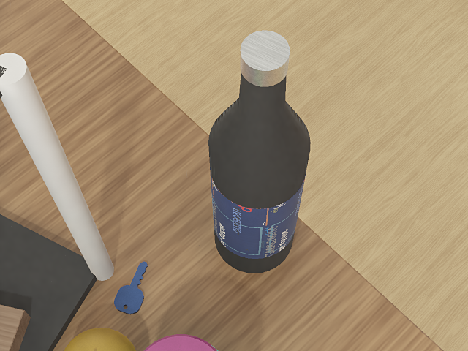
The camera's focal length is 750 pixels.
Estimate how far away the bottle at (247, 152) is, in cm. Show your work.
Physical span ≈ 7.3 cm
Opposite edges: (209, 152), (309, 152)
Span in pixels = 309 - 209 = 100 px
Distance = focal length * physical span / span in pixels = 750 * 7.3 / 100 = 54.8 cm
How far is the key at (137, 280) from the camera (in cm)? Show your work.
Physical span ≈ 5.0 cm
Opposite edges: (123, 311), (146, 263)
Span in pixels = sqrt((146 - 123)^2 + (311 - 263)^2) = 53 px
Distance = focal length * physical span / span in pixels = 750 * 5.0 / 53 = 70.8 cm
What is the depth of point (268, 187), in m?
0.54
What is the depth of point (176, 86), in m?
1.72
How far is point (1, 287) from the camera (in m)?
0.69
